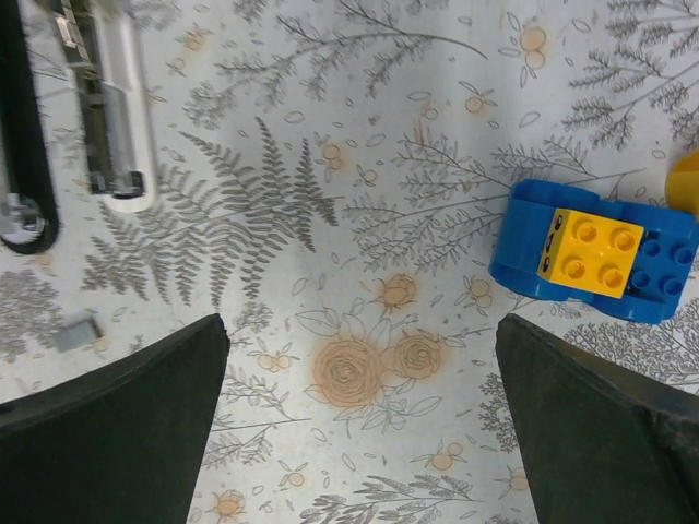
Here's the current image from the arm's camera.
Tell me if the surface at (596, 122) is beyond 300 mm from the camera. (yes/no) No.
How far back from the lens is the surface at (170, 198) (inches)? Around 10.6 in.
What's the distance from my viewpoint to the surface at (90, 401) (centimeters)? Around 8.1 cm.
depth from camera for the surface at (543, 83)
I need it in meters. Around 0.239 m.
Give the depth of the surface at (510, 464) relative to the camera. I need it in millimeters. Around 273 mm.
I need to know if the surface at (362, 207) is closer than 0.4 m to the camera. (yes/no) Yes.
